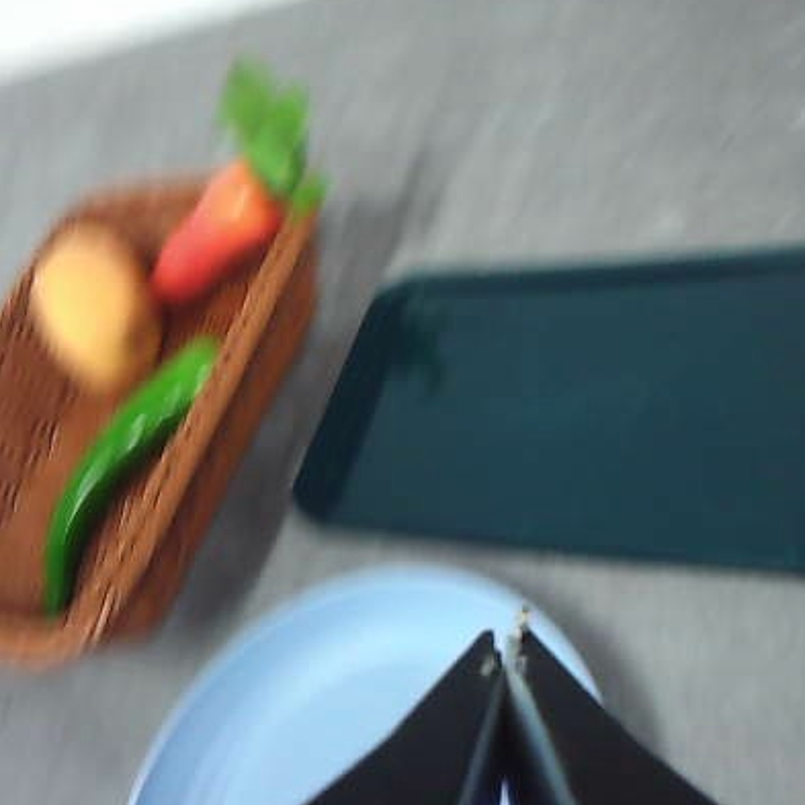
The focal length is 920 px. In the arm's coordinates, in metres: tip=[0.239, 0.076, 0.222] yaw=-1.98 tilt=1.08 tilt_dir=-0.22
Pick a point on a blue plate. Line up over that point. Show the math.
Blue plate: pixel (308, 705)
Where the gripper would land: below the picture
Offset right in the picture: about -0.160 m
Offset up in the picture: about 0.116 m
Picture right, in the arm's axes = (cos(yaw), sin(yaw)) = (cos(-1.98), sin(-1.98)) = (-0.398, -0.917)
Picture up, in the arm's axes = (-sin(yaw), cos(yaw)) = (0.917, -0.398)
Move = offset right * picture right + offset up * picture up = -0.160 * (-0.398, -0.917) + 0.116 * (0.917, -0.398) = (0.170, 0.101) m
Target = tip + move = (0.239, 0.076) + (0.170, 0.101) = (0.409, 0.177) m
Length of the move = sqrt(0.170^2 + 0.101^2) = 0.198 m
Lined up already (within 0.02 m)? 0.198 >= 0.02, so no
